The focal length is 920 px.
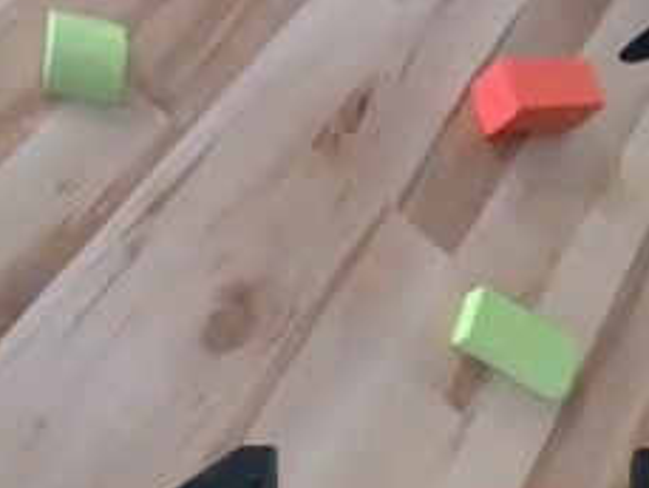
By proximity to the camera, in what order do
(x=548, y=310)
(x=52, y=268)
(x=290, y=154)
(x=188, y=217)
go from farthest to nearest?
1. (x=548, y=310)
2. (x=290, y=154)
3. (x=188, y=217)
4. (x=52, y=268)

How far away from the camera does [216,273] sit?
0.390 m

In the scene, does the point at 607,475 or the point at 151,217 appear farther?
the point at 607,475

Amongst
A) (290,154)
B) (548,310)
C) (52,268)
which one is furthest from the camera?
(548,310)

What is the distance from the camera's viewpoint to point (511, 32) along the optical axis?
1.688 ft

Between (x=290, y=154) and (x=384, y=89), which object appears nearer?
(x=290, y=154)

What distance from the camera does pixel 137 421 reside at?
35.4 centimetres

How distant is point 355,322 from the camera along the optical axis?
40.9 centimetres

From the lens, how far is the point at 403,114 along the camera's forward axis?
462 millimetres

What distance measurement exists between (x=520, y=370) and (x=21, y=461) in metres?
0.223

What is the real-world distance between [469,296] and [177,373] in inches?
5.77

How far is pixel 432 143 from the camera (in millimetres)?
464

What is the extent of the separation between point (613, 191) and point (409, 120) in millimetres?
130

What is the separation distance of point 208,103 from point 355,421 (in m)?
0.154

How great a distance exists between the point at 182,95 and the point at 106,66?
0.125 feet

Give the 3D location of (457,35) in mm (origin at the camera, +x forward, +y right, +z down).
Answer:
(496, 71, -109)

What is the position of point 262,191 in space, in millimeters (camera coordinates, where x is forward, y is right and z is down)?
(413, -27, -22)

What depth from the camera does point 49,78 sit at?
0.382 m

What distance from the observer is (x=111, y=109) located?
0.396 m

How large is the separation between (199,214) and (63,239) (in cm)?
5.8

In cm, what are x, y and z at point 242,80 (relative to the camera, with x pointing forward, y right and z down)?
(42.9, -3.7, -7.3)

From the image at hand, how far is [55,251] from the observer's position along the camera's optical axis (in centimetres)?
36.5

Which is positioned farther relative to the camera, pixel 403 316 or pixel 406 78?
pixel 406 78
